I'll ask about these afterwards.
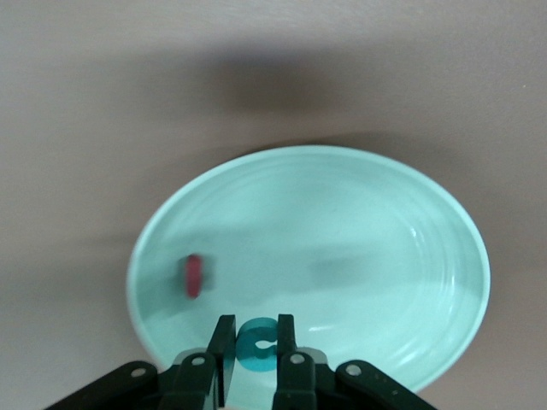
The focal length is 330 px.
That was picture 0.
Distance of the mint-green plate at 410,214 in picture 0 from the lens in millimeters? 177
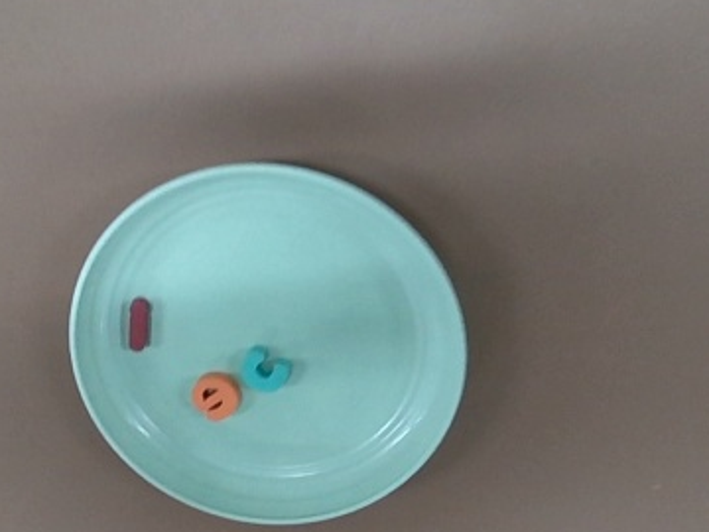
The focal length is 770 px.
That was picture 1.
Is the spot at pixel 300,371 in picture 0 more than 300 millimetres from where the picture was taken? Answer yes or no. No
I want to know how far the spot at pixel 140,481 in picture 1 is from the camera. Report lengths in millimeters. 429
